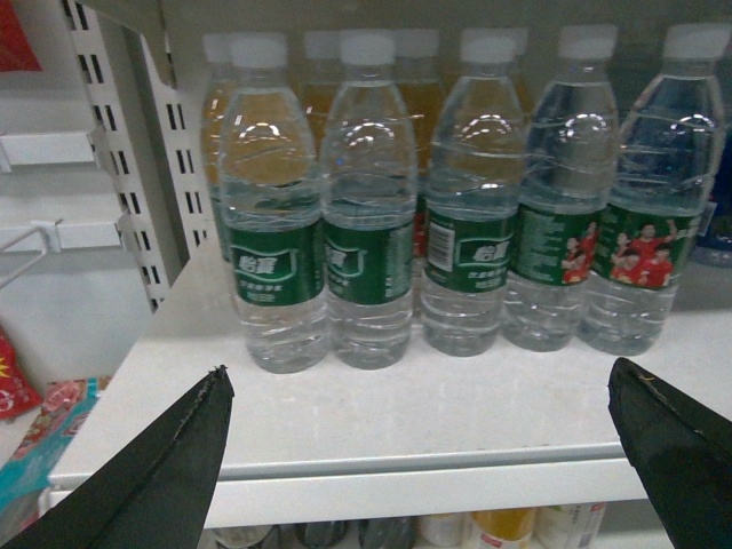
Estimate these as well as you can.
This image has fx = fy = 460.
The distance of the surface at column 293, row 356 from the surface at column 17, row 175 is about 40.3 cm.
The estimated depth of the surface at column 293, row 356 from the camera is 33.5 cm.
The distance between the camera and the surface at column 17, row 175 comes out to 49.4 cm.
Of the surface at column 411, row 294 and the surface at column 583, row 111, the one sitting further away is the surface at column 411, row 294.
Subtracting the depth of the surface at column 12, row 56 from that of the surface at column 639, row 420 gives -30.3 cm.
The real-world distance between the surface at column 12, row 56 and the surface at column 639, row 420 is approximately 52.5 cm.
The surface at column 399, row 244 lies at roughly 29.7 cm from the camera.
